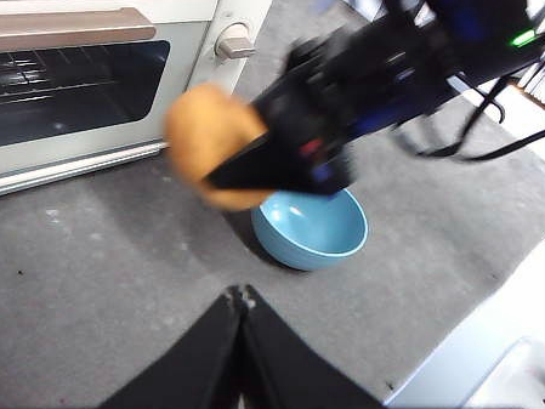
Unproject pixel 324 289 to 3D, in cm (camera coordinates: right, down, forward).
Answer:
(5.2, 8.5, 55.5)

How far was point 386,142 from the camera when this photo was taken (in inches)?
31.45

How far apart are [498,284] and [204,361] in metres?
0.649

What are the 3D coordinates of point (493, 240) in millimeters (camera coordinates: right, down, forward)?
(284, 47, 734)

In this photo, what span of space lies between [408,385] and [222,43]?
0.355m

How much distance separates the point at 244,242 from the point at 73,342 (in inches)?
7.86

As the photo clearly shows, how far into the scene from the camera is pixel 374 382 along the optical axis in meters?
0.501

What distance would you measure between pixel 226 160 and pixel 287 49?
23.05 inches

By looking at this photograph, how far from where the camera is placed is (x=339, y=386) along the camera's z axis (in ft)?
0.279

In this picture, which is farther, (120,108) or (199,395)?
(120,108)

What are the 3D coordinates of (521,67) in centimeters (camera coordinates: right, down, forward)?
(12.6, -7.0, 28.9)

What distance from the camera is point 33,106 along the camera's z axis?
16.29 inches

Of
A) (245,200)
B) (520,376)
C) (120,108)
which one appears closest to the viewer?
(245,200)

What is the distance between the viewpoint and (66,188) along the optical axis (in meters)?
0.505

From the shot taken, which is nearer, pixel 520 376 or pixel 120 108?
pixel 120 108

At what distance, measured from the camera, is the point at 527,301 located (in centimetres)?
70.9

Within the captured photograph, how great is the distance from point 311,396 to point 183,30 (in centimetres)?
42.1

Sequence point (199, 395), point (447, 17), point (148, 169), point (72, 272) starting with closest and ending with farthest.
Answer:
1. point (199, 395)
2. point (447, 17)
3. point (72, 272)
4. point (148, 169)

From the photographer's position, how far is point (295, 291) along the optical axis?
53.7 centimetres

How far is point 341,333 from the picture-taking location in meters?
0.525

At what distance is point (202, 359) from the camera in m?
0.093

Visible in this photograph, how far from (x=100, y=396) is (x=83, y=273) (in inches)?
4.16

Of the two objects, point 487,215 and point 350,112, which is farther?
point 487,215
